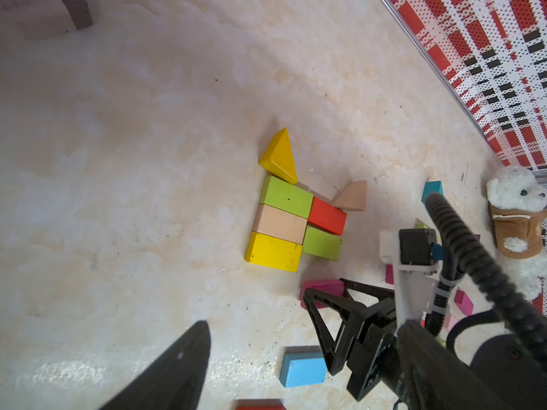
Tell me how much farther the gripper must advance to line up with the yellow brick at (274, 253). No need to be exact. 0.14m
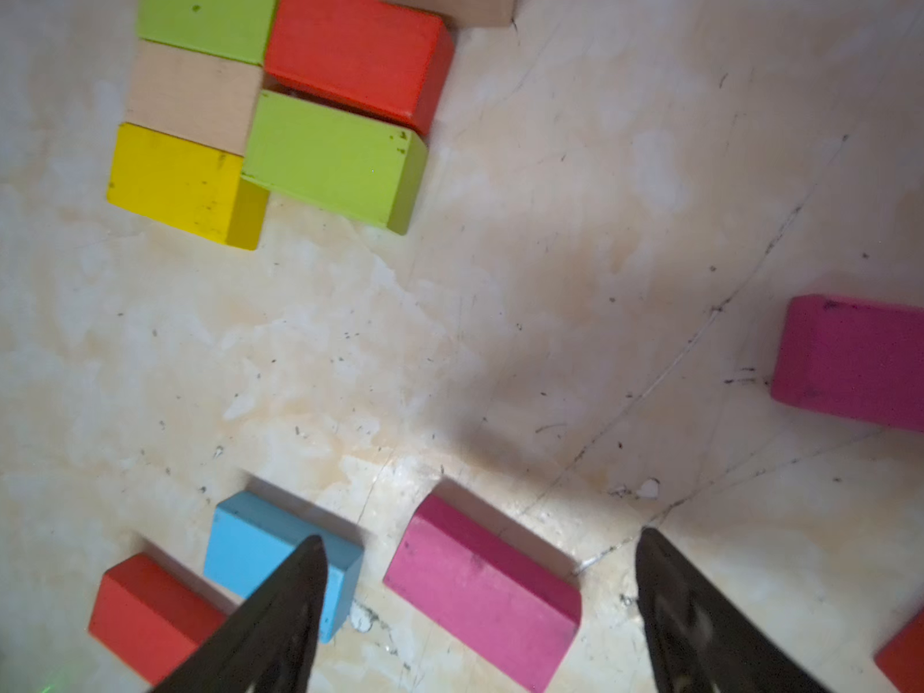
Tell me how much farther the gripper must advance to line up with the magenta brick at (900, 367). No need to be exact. 0.02m
